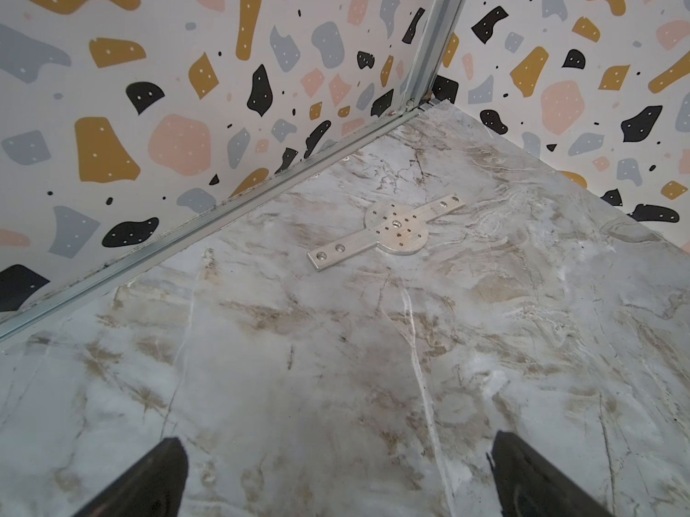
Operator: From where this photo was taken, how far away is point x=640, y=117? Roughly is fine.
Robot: The camera is 40 cm from point x=640, y=117.
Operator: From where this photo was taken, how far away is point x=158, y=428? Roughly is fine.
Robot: The camera is 18 cm from point x=158, y=428.
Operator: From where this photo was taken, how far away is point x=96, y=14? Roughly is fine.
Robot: The camera is 19 cm from point x=96, y=14.
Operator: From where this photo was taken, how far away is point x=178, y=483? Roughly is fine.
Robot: The camera is 9 cm from point x=178, y=483.
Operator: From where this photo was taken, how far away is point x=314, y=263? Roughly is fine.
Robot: The camera is 27 cm from point x=314, y=263.
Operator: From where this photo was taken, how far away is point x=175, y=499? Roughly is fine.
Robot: The camera is 8 cm from point x=175, y=499.
